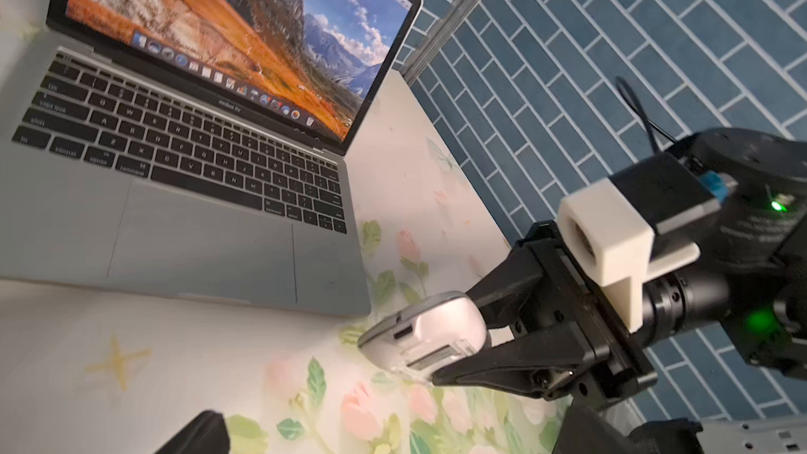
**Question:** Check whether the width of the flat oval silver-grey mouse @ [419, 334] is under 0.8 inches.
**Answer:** no

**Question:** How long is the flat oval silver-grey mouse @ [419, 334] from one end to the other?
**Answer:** approximately 2.4 inches

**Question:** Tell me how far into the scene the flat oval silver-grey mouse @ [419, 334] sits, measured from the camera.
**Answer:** approximately 6.9 inches

